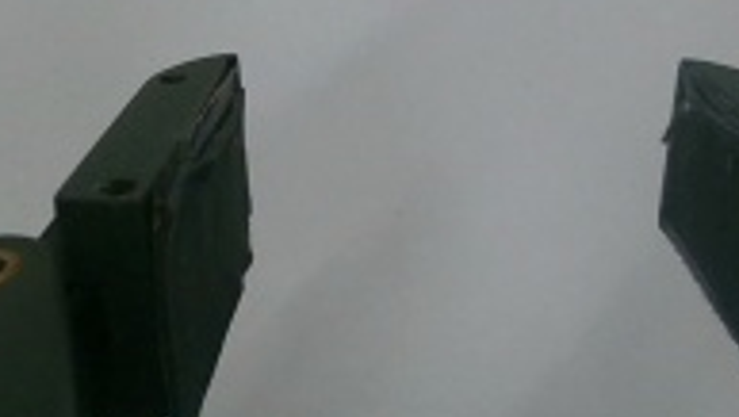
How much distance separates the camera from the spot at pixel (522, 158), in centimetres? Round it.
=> 18
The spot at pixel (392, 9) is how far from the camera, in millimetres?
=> 185
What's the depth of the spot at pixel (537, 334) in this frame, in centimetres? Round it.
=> 17
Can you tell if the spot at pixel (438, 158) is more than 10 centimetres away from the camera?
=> Yes
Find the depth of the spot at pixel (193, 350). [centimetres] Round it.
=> 9
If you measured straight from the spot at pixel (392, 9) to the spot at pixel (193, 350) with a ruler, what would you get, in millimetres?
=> 117
